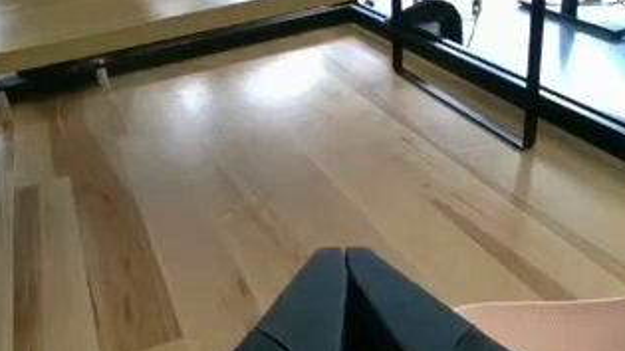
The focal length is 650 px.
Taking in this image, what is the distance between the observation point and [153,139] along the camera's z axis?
21.37 inches

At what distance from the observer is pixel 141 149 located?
525 mm

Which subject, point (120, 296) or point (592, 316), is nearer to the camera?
point (592, 316)

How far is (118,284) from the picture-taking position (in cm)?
37.5

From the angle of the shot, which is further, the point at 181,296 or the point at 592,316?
the point at 181,296

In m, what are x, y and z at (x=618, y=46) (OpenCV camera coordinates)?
(1.361, -0.577, 2.908)

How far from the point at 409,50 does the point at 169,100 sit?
0.248 metres

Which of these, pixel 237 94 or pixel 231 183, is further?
pixel 237 94

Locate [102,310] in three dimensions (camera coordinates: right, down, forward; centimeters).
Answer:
(-11.7, 7.5, 35.5)

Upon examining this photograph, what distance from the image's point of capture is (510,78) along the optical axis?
545mm

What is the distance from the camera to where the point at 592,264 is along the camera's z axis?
1.179ft

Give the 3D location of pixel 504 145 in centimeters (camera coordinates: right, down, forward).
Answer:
(14.2, -2.2, 48.3)

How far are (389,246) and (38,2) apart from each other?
10.78 inches

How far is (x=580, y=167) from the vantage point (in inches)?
17.68

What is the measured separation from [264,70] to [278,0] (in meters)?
0.299

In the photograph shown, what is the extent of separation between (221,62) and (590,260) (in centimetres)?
45.6

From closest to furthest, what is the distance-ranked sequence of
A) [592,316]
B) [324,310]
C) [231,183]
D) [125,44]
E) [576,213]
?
[324,310] → [592,316] → [125,44] → [576,213] → [231,183]

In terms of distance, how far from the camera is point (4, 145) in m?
0.554

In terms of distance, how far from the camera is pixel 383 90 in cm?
59.1

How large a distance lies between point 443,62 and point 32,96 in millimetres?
419

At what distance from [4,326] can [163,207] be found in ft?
0.433

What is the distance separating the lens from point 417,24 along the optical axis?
2.184ft

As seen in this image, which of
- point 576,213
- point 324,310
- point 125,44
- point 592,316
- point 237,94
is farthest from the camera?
point 237,94
